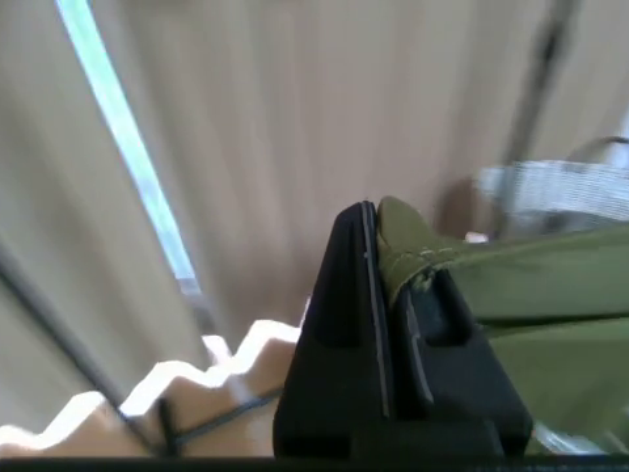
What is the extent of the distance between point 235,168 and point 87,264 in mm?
299

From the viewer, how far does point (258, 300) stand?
101.2 cm

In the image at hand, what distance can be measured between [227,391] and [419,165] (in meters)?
0.745

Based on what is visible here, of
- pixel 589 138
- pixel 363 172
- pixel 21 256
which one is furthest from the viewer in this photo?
pixel 589 138

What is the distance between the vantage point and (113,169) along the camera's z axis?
674mm

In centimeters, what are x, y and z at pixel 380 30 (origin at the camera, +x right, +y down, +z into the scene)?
(10.6, -33.0, 67.8)

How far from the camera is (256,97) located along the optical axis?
2.243 feet

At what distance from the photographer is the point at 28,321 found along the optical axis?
0.792 meters

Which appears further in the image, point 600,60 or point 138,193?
point 600,60

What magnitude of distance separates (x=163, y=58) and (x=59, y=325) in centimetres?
54.0

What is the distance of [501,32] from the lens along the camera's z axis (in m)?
0.751

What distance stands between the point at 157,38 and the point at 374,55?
334 mm

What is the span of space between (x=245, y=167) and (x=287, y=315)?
47.6 cm

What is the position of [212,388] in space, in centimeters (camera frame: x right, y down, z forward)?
(-26.2, 39.4, 112.1)

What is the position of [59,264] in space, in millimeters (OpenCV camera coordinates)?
(-425, 47, 739)

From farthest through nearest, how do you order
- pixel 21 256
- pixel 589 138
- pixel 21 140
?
pixel 589 138 → pixel 21 256 → pixel 21 140

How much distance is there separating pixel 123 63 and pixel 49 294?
439 millimetres

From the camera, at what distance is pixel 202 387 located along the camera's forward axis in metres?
1.118

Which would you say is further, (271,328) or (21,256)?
(271,328)

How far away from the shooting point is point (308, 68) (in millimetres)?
679

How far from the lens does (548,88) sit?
88.1 cm

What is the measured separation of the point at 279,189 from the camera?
82.8 cm

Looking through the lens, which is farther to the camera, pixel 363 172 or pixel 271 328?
pixel 271 328
